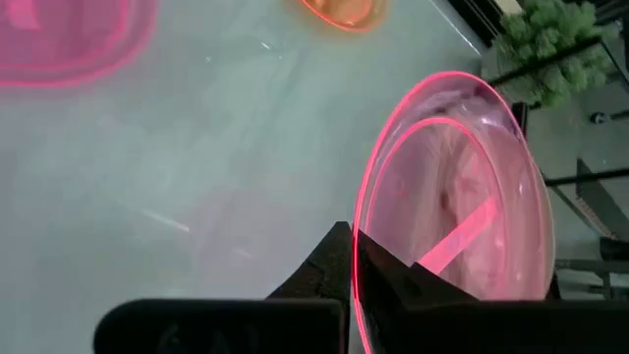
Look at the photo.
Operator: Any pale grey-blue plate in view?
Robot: no
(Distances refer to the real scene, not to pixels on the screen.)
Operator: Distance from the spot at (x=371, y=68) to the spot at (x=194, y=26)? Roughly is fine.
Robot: 189 millimeters
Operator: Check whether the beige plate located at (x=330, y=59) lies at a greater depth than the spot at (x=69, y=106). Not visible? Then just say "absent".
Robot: absent
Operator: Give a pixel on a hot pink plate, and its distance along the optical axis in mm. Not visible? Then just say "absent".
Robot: (x=447, y=187), 161 millimeters
